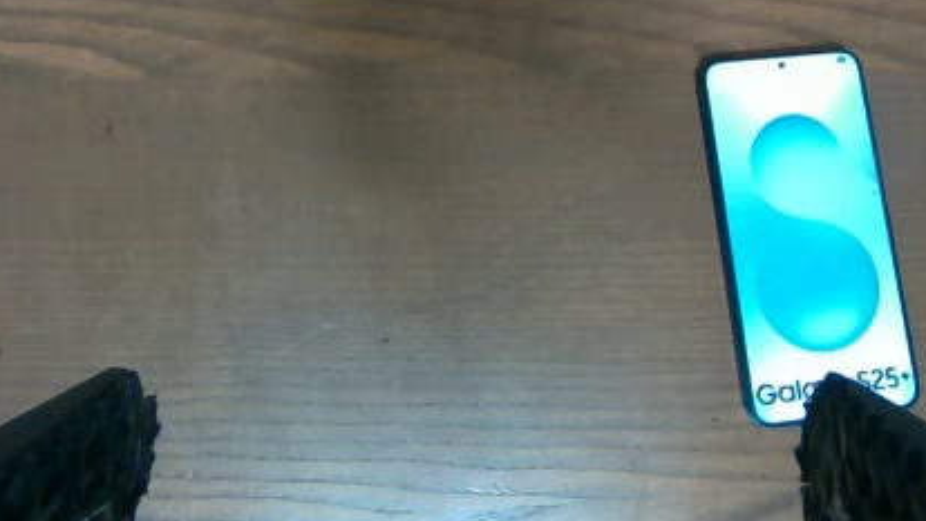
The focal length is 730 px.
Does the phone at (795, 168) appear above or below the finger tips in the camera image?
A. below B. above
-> B. above
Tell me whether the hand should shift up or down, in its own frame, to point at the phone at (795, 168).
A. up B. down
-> B. down
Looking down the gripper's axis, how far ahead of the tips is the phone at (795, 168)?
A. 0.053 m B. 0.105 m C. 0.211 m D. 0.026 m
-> C. 0.211 m
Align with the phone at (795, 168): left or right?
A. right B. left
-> A. right
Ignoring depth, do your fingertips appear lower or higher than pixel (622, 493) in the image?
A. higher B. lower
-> A. higher
